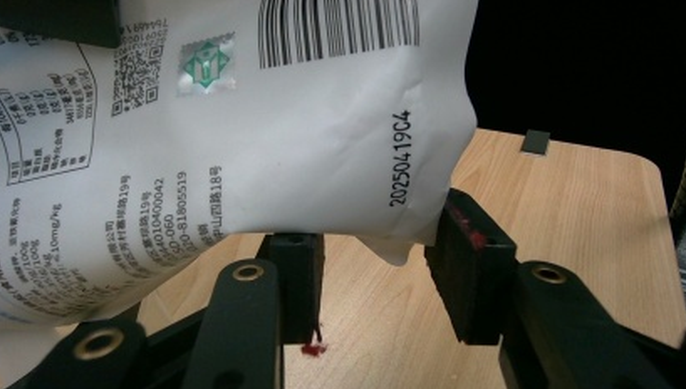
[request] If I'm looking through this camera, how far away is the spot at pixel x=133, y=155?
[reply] 7.5 cm, roughly.
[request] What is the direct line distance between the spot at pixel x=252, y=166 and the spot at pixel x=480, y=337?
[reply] Best guess: 5.9 cm.
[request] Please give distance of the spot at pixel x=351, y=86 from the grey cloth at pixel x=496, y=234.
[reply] I can't answer that: there isn't a grey cloth in the photo.
